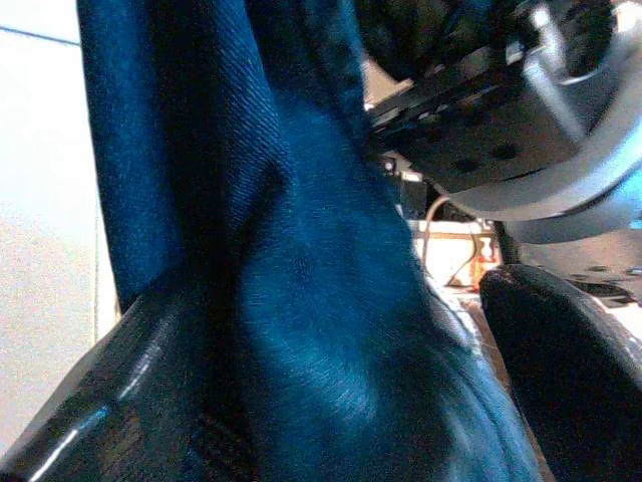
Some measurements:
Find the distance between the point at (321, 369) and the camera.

7.9 centimeters

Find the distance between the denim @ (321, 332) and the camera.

8.6 centimeters

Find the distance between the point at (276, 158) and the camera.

7.5 centimeters

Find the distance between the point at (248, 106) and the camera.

7.2 centimeters

